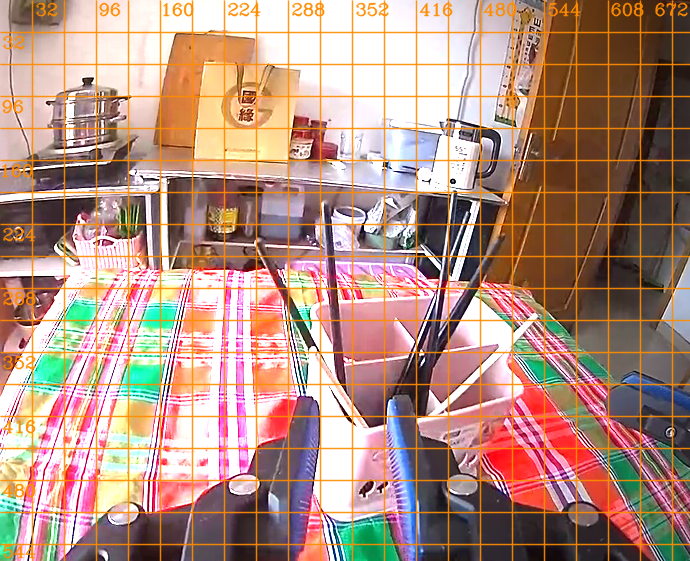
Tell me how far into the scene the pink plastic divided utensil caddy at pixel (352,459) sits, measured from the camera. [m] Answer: 0.24 meters.
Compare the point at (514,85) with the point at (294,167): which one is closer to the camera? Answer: The point at (294,167).
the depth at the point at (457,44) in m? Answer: 1.43 meters.
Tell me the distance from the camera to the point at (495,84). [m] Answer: 1.54 meters.
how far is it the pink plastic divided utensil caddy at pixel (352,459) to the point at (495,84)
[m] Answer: 1.77 meters.
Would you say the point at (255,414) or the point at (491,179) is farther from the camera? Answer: The point at (491,179).
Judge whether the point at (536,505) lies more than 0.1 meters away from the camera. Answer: Yes.
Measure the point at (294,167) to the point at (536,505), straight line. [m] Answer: 1.15 meters.
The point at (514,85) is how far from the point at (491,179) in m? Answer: 0.60 meters.
